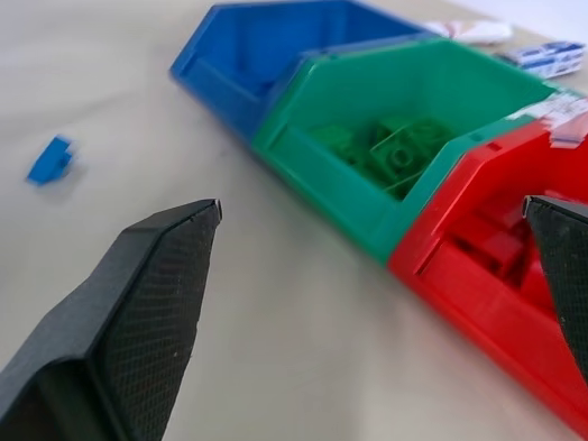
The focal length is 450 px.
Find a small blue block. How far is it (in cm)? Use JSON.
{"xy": [56, 157], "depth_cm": 25.5}
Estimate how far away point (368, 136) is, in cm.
32.2
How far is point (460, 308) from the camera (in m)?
0.194
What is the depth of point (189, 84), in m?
0.318
